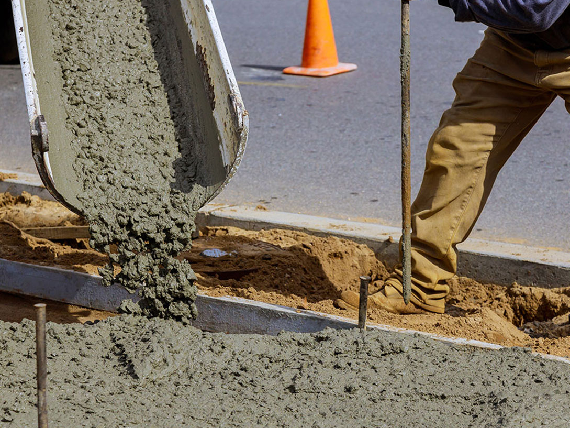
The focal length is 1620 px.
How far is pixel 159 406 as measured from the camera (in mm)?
5729

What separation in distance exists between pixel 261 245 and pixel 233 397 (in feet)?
11.3

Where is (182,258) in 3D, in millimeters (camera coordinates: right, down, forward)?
(-564, 242, 8926)

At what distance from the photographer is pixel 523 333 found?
730cm

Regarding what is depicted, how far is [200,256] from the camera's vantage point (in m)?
8.92

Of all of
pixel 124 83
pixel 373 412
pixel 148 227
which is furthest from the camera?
pixel 124 83

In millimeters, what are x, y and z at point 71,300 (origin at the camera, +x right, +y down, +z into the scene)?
(-1068, 436, 8148)

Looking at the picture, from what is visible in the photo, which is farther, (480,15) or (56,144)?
(56,144)

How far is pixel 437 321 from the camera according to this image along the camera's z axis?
725 centimetres

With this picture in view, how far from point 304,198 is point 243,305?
14.1ft

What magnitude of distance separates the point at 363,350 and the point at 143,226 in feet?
4.19

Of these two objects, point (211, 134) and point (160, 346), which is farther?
point (211, 134)

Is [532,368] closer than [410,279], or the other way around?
[532,368]

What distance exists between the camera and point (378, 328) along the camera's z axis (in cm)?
677

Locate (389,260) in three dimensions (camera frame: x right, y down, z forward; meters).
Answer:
(0.58, 0.26, 9.00)

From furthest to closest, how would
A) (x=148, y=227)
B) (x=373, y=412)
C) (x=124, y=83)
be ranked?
1. (x=124, y=83)
2. (x=148, y=227)
3. (x=373, y=412)

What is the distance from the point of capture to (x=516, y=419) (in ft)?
18.0

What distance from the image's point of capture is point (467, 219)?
25.0 ft

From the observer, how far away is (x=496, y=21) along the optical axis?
21.6 ft

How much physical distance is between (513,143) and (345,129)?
24.6ft

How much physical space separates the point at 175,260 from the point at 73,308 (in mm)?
1265

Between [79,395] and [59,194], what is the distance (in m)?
1.44

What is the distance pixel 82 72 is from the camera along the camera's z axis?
8.63m
